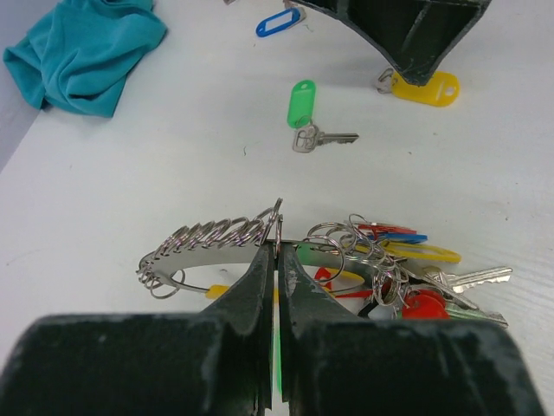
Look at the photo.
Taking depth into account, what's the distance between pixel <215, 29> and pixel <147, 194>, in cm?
20.5
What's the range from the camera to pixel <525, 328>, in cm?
17.1
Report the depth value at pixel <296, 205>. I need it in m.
0.253
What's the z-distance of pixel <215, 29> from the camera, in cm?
38.0
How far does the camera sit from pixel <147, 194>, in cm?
32.6
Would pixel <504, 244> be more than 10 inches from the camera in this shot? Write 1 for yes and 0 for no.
0
